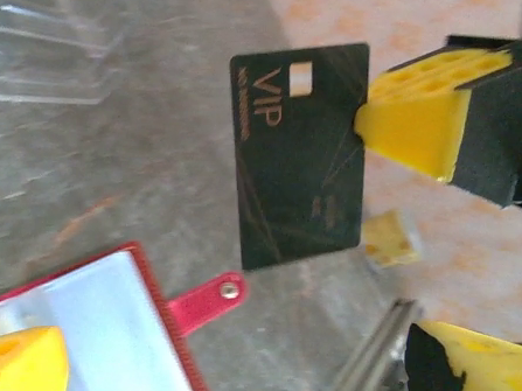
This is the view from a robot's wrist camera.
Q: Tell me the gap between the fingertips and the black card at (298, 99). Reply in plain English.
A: It measures 9.6cm.
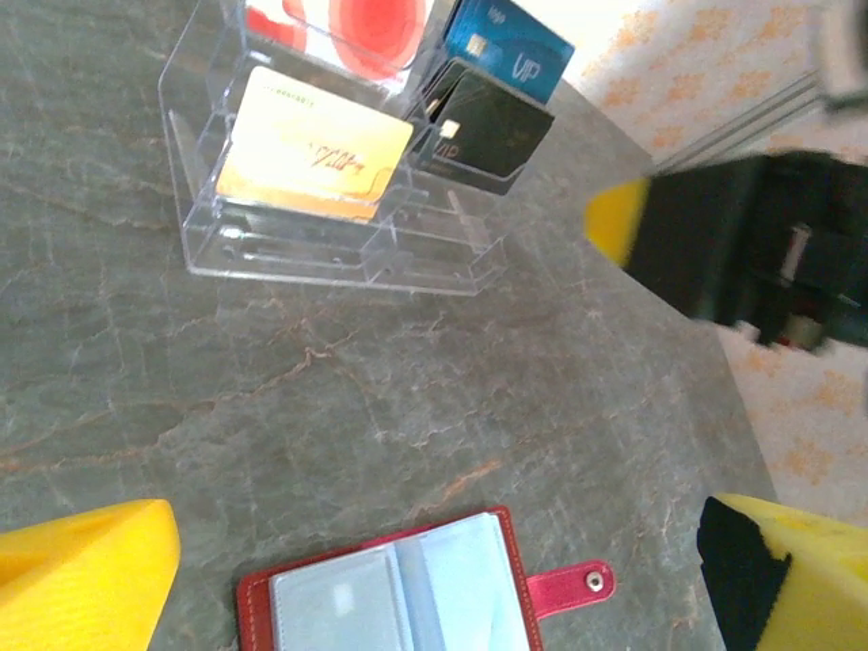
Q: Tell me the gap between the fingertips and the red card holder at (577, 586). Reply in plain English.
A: It measures 25.8cm.
